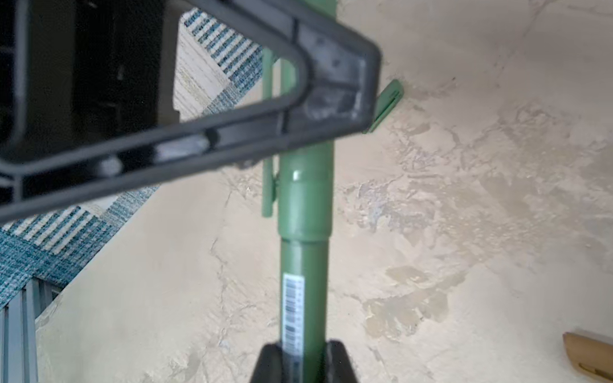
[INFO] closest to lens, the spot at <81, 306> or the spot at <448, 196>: the spot at <448, 196>
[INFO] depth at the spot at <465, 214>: 0.278 m
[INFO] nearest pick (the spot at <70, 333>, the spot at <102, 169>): the spot at <102, 169>
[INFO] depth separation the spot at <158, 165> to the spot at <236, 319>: 0.263 m
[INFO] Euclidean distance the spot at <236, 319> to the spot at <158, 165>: 0.284 m
